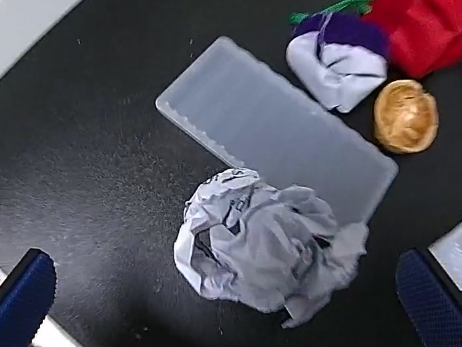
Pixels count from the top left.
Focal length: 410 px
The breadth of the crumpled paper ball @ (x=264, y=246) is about 6.3 cm.
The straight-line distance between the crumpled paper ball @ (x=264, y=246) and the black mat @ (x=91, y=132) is 10.4 cm.
